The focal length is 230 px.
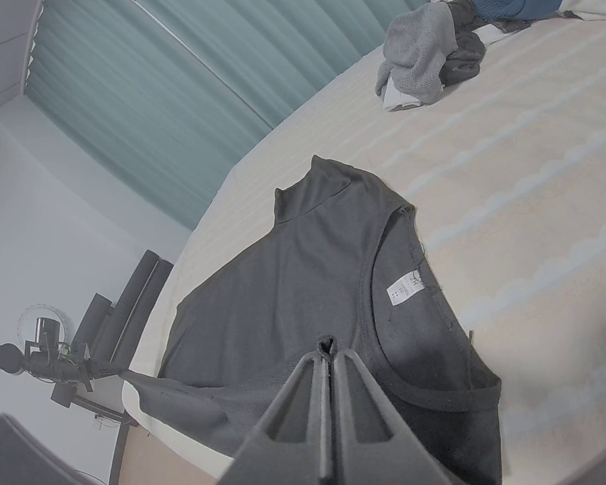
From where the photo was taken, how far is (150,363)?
57.2cm

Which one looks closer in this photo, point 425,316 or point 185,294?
point 425,316

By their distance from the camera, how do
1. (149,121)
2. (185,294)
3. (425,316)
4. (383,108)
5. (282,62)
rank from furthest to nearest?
(149,121) > (282,62) > (185,294) > (383,108) > (425,316)

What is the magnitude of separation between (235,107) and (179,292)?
1.385 m

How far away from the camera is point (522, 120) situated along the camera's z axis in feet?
0.546

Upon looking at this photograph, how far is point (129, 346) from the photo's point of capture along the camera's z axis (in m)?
1.702

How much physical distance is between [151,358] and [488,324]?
780 millimetres

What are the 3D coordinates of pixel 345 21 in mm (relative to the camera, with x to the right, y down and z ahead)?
(223, -1283, 1022)

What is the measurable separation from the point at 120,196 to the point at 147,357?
2.128 metres

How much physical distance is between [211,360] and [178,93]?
1.896 m

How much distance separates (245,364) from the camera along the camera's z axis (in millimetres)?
266

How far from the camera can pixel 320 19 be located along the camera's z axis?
3.395 feet

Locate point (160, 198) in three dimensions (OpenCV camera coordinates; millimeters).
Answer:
(-1535, -452, 2307)

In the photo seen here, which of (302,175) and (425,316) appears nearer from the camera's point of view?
(425,316)

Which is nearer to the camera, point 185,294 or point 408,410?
point 408,410

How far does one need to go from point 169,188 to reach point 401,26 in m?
2.431

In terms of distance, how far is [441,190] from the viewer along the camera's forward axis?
0.210m

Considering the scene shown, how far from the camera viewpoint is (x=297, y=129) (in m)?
0.856

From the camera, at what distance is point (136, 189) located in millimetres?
2215

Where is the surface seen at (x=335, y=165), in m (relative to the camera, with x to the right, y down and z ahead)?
(0.052, -0.124, 0.362)

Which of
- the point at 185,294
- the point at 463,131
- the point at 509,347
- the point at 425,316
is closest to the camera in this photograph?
the point at 509,347

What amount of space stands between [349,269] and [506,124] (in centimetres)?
23.8

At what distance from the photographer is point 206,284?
53.7cm
